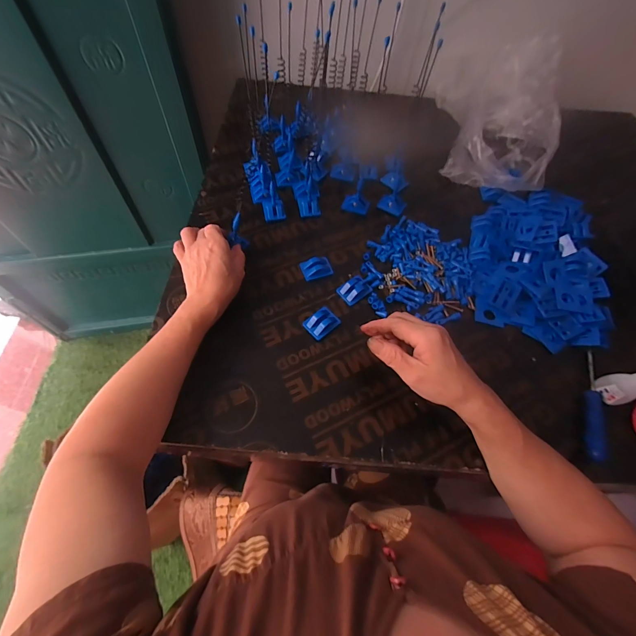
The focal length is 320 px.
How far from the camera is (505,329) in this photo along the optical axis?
0.47m

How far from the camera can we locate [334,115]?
0.63 meters

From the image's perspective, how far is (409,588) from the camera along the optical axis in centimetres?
20.4

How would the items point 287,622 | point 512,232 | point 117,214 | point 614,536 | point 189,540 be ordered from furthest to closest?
point 117,214
point 189,540
point 512,232
point 614,536
point 287,622

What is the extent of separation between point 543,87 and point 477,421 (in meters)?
0.71

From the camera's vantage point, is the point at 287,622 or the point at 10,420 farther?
the point at 10,420

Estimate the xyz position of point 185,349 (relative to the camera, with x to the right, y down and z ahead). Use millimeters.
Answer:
(-153, 37, 362)

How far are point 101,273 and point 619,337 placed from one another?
1.26 metres

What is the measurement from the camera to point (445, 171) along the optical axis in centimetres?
60.9

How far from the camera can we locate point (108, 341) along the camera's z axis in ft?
4.08

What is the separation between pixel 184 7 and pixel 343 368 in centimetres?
81.2

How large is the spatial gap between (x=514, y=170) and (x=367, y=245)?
1.207ft

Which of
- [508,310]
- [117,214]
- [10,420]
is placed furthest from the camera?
[10,420]

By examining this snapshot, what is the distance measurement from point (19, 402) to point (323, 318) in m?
1.34

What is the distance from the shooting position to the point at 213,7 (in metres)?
0.69

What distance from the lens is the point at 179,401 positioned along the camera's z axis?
367 mm

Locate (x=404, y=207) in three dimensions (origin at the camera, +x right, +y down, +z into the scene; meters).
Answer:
(0.146, -0.188, 0.566)

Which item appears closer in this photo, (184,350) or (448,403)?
(448,403)

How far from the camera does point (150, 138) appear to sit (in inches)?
28.04

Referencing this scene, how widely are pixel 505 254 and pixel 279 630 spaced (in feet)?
1.80

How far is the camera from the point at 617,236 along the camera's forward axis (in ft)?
1.75

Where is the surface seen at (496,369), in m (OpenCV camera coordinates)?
(0.234, 0.069, 0.433)

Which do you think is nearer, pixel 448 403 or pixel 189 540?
pixel 448 403
